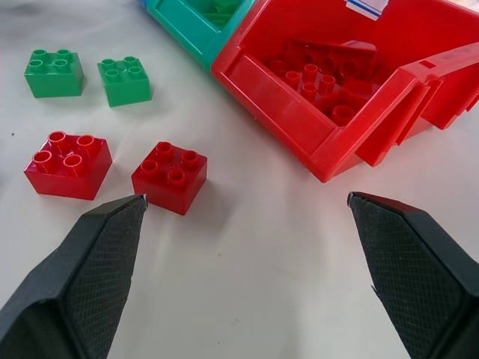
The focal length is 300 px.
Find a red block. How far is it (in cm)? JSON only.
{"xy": [70, 164], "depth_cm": 15.6}
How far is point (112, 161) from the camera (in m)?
0.188
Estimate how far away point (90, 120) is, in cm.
20.9
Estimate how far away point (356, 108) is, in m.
0.187
